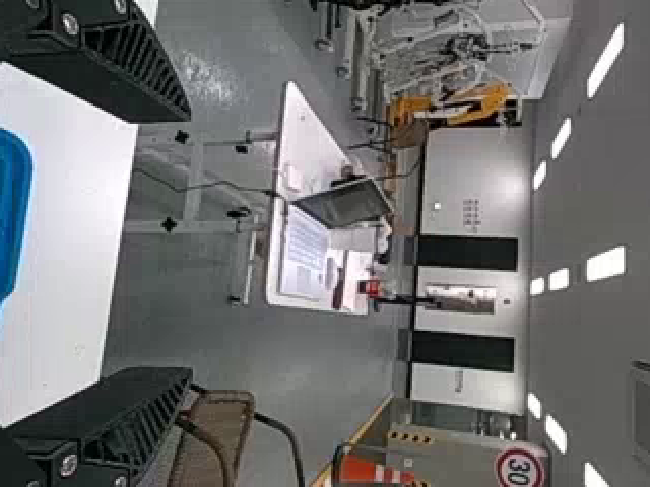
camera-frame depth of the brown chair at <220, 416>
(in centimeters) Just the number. 143.6
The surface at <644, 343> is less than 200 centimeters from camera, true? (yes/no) No
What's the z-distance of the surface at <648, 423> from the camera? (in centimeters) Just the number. 336.2
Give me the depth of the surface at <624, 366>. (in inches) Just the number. 155.5
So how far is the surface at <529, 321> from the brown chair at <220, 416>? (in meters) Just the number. 8.917
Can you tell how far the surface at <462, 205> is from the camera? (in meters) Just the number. 9.841
